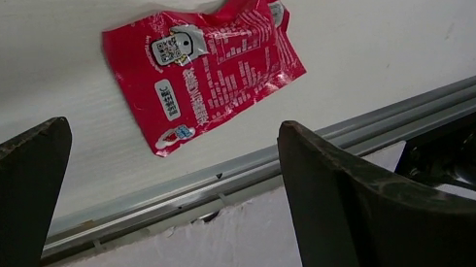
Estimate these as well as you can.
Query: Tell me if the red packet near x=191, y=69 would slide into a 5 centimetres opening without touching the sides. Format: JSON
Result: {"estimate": false}
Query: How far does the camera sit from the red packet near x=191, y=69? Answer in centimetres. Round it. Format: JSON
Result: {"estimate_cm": 19}
